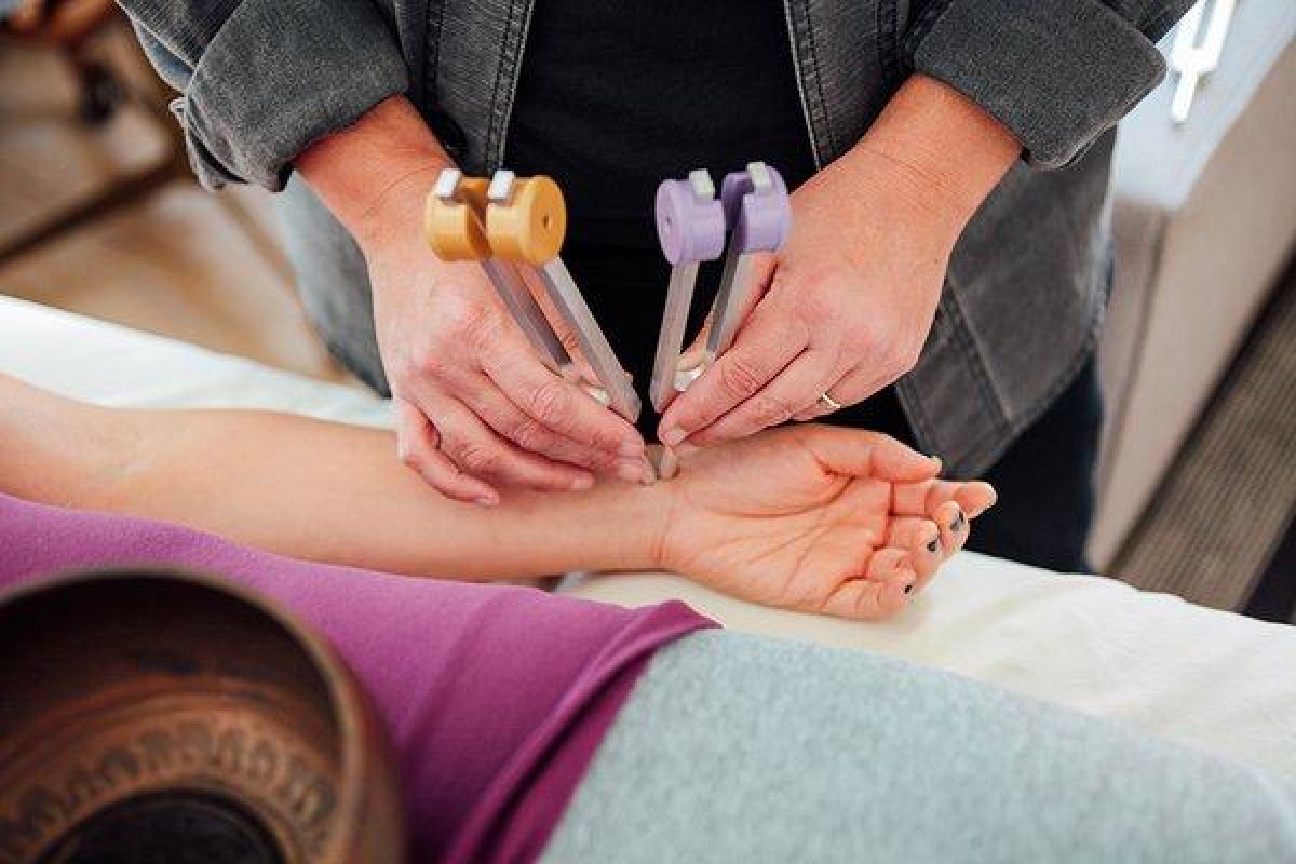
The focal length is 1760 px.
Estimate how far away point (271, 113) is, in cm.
114.3
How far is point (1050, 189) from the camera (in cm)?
127.3
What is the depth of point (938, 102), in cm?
112.2
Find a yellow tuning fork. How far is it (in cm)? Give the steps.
Location: (538, 249)
Edge pixels: (500, 171), (636, 420)
Span in the image = √((636 - 500)² + (420 - 171)²) = 284 px
Physical span ≈ 13.8 cm
Depth = focal length × physical span / span in the image = 1760 × 13.8 / 284 = 85.5 cm
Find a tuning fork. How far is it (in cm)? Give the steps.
Location: (705, 243)
Edge pixels: (657, 471), (750, 163)
Span in the image = √((750 - 657)² + (471 - 163)²) = 322 px
Physical span ≈ 16.2 cm
Depth = focal length × physical span / span in the image = 1760 × 16.2 / 322 = 88.5 cm
